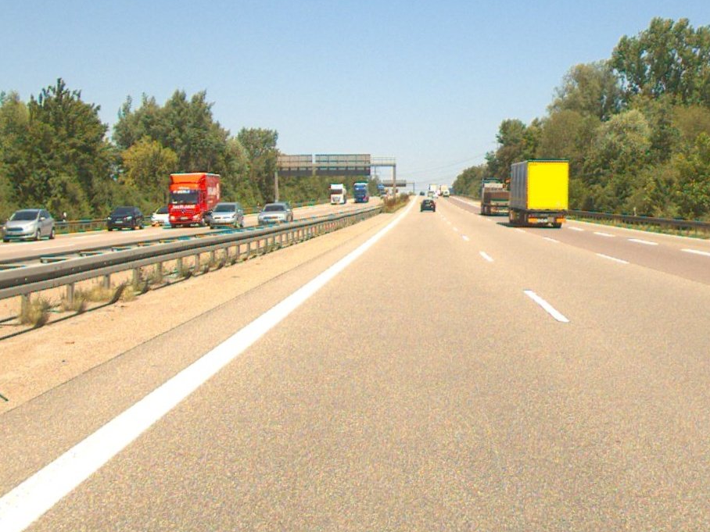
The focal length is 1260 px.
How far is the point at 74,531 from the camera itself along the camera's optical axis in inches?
239

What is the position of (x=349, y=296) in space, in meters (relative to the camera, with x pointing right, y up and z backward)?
(-0.09, -0.47, -20.54)

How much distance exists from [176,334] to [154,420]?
5.44 m

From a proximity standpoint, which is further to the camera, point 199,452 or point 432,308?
point 432,308

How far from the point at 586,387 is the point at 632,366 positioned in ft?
5.32

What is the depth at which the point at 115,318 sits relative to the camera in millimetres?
17089

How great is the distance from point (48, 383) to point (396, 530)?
5651mm

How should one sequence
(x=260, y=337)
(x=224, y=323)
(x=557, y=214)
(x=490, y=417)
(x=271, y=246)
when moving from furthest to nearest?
(x=557, y=214) → (x=271, y=246) → (x=224, y=323) → (x=260, y=337) → (x=490, y=417)

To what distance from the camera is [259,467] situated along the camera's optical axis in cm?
741

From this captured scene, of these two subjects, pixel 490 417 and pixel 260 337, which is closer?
pixel 490 417

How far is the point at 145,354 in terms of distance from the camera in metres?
13.0

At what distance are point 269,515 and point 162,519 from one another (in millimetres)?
512

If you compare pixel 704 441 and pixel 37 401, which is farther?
pixel 37 401

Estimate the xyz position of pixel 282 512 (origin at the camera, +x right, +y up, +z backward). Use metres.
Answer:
(-0.36, -1.17, -6.43)

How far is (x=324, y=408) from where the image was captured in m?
9.50

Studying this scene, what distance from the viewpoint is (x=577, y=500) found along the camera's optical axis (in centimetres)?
662

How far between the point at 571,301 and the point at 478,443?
39.8 ft

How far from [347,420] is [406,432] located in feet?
1.98

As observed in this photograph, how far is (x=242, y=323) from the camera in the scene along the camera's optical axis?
16.1 metres

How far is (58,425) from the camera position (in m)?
8.92

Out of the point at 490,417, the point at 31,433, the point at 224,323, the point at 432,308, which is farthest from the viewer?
the point at 432,308

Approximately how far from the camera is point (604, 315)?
1748cm

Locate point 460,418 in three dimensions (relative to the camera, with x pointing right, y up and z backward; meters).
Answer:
(0.76, -1.04, -9.11)
